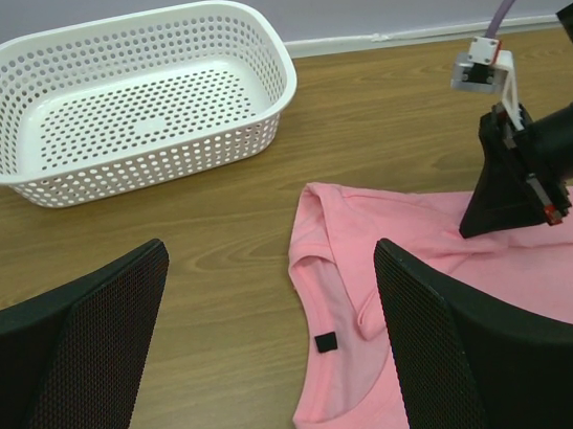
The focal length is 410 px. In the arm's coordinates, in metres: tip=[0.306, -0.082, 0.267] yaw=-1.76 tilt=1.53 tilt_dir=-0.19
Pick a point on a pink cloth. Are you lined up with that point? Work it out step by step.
Pink cloth: at (553, 271)
Where the gripper would land, going straight down: (277, 391)
Offset right in the image: about 0.285 m
Offset up in the image: about 0.112 m
Image right, in the arm's axes = (cos(yaw), sin(yaw)) = (cos(-1.76), sin(-1.76)) = (-0.188, -0.982)
Image up, in the arm's axes = (-sin(yaw), cos(yaw)) = (0.982, -0.188)
Move = offset right * image right + offset up * image up = 0.285 * (-0.188, -0.982) + 0.112 * (0.982, -0.188) = (0.056, -0.301) m
Goal = tip + move = (0.306, -0.082) + (0.056, -0.301) = (0.362, -0.383) m
Length of the move = sqrt(0.056^2 + (-0.301)^2) = 0.306 m
Lined up (within 0.02 m)? 0.306 >= 0.02, so no
